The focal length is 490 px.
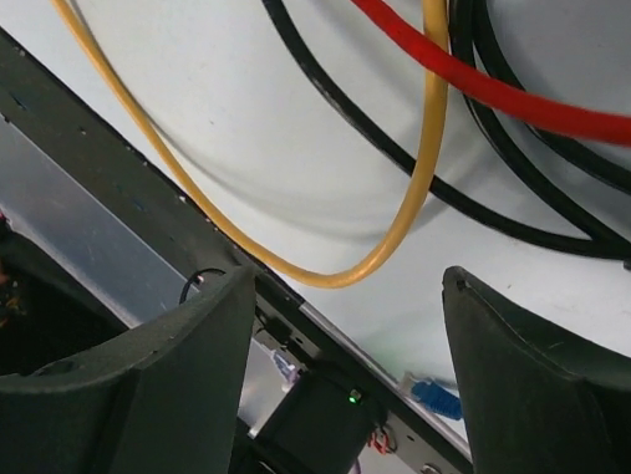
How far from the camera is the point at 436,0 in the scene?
4.42 inches

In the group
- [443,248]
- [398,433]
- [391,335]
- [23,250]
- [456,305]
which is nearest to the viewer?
[456,305]

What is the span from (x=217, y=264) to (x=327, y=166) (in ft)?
0.587

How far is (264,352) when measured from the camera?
42.2cm

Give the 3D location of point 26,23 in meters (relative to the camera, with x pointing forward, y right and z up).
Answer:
(0.279, -0.162, 0.121)

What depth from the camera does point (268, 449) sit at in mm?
299

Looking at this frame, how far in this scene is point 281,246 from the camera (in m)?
0.276

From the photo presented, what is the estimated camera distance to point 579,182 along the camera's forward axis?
0.132 metres

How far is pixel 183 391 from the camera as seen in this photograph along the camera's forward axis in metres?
0.086

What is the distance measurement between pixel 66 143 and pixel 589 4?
36.3 cm

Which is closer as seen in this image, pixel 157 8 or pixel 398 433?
pixel 157 8

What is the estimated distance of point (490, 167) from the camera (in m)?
0.148

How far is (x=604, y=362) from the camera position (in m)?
0.071

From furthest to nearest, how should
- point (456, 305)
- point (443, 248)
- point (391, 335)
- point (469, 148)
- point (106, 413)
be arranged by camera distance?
1. point (391, 335)
2. point (443, 248)
3. point (469, 148)
4. point (456, 305)
5. point (106, 413)

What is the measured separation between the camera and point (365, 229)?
214 mm

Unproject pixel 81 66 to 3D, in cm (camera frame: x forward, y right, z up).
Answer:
(27.5, -13.0, 9.5)

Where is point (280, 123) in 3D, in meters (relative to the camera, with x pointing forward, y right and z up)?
(0.199, -0.014, 0.046)

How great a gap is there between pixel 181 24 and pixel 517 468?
0.190 m

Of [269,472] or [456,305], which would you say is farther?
[269,472]

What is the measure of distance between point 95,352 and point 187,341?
1.5cm

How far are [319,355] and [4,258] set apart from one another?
789 mm

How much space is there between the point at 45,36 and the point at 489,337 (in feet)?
0.956

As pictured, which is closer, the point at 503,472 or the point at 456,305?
the point at 503,472
